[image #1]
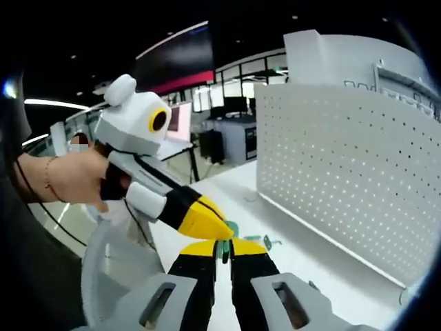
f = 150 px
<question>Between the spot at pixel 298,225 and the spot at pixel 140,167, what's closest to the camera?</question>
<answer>the spot at pixel 140,167</answer>
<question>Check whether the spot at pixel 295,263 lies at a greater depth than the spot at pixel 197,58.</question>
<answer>no</answer>
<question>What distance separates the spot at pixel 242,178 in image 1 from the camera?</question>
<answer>634 millimetres</answer>
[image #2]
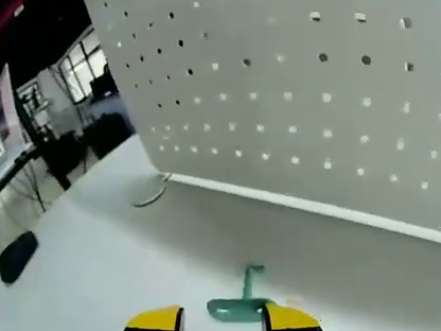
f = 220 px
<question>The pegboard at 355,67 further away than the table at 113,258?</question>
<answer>no</answer>
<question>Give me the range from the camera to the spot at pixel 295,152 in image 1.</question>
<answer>335 millimetres</answer>
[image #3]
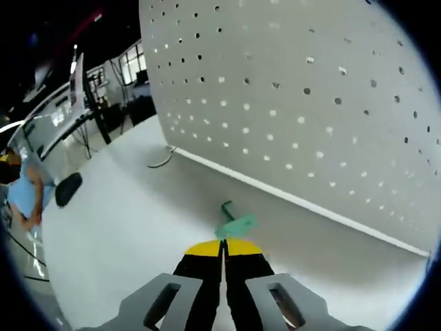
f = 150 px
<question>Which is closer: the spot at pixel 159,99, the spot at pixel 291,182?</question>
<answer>the spot at pixel 291,182</answer>
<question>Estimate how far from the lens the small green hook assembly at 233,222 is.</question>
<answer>152 millimetres</answer>
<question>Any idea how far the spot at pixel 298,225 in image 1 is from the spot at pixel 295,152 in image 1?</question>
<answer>212 millimetres</answer>
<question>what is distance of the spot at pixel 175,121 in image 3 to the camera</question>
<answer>201 millimetres</answer>
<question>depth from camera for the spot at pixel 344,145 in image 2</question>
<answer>135 millimetres</answer>
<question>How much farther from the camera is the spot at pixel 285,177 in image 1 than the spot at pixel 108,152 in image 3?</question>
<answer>102 millimetres</answer>
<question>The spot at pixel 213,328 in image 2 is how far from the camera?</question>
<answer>118 millimetres</answer>
